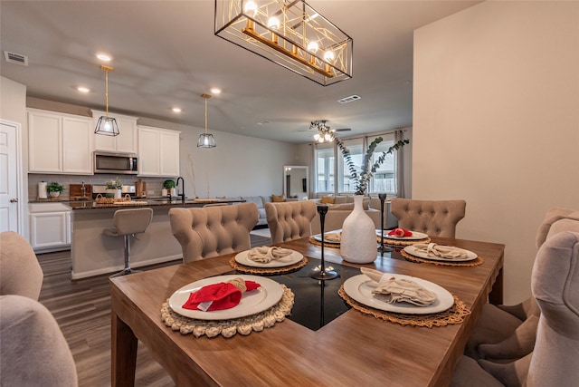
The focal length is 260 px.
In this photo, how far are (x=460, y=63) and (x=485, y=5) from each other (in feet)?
1.50

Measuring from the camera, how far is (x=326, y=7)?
229 cm

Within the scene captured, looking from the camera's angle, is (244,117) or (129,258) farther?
(244,117)

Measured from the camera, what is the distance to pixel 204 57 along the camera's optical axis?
3.16m

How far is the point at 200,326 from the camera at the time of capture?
656mm

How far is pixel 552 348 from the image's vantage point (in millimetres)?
527

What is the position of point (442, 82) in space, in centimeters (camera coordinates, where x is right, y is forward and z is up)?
(145, 248, 105)

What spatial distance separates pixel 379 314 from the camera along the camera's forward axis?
728 mm

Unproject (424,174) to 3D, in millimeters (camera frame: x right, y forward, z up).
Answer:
(1355, 2631, 190)

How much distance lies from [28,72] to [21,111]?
787mm

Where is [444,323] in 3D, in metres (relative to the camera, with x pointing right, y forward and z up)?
(0.40, 0.69, -0.34)

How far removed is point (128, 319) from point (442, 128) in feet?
9.09

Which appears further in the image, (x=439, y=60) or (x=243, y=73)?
(x=243, y=73)

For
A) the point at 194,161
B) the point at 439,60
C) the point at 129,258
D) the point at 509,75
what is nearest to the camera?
the point at 509,75

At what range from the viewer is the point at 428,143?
8.52 ft

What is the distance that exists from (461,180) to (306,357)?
2438 millimetres

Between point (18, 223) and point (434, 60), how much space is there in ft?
19.5

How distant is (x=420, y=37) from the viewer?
2609 millimetres

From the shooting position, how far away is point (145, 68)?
3.41 m

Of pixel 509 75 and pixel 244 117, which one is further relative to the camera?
pixel 244 117

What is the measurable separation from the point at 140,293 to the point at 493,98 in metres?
2.82

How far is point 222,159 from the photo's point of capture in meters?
7.23

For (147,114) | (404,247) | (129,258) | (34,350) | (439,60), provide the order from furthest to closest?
(147,114), (129,258), (439,60), (404,247), (34,350)
